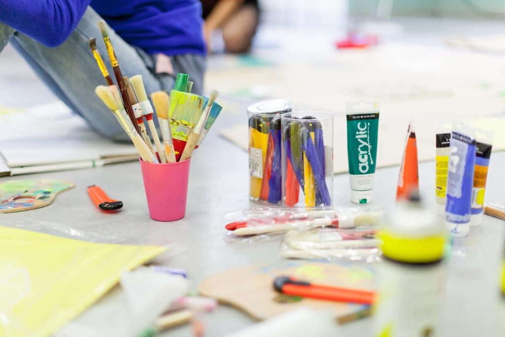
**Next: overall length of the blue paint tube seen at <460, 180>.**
Approximately 0.5 feet.

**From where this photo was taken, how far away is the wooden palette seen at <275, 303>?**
Roughly 3.4 feet.

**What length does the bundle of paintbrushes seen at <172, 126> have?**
Around 1.0 feet long.

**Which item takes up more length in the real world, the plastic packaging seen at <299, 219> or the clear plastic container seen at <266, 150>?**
I'd go with the plastic packaging.

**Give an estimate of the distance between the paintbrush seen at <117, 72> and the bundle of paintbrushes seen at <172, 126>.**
I'd say 0.4 feet.

